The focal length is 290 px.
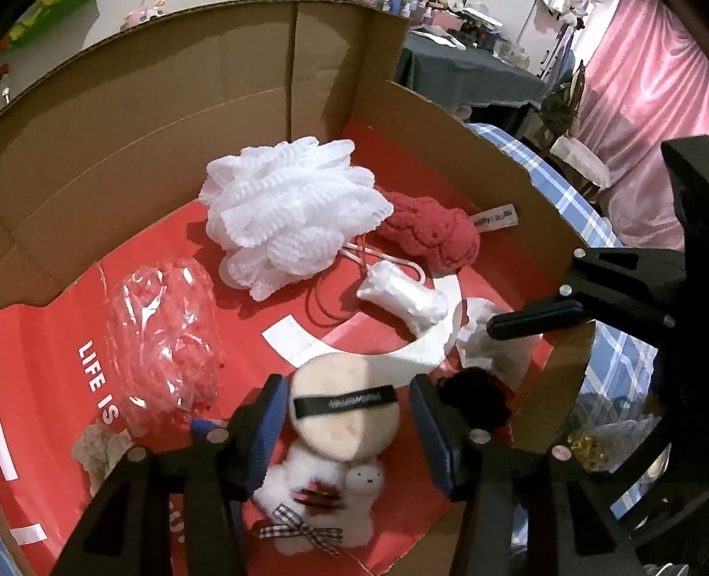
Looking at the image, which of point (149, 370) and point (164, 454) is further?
point (149, 370)

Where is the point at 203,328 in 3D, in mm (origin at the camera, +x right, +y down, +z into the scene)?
(-59, 15, 103)

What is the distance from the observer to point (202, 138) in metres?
0.15

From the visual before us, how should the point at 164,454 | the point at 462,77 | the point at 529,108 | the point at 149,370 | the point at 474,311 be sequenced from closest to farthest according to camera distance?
the point at 164,454, the point at 149,370, the point at 474,311, the point at 462,77, the point at 529,108

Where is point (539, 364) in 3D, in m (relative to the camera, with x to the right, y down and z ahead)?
(0.128, 0.050, 0.166)

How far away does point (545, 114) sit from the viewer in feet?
4.53

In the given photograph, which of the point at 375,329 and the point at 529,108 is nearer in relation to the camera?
the point at 375,329

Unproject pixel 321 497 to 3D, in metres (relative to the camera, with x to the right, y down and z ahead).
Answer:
(-0.014, 0.091, 0.102)

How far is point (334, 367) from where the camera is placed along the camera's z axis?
136 millimetres

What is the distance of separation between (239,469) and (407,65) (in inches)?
28.48

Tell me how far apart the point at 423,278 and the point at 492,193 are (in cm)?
8.0

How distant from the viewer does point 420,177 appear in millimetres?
215

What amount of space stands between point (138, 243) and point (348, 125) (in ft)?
0.66

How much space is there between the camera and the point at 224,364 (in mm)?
136

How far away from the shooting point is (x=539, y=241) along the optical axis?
16.9 cm

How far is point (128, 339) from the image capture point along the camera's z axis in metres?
0.08

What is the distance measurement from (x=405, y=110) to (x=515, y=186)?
0.10m

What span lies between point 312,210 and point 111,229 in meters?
0.15

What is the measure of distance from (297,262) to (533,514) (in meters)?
0.13

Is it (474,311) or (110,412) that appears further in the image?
(474,311)

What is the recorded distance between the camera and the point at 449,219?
17.8 centimetres

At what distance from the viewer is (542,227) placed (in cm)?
16.2

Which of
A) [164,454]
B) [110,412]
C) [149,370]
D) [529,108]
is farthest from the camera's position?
[529,108]
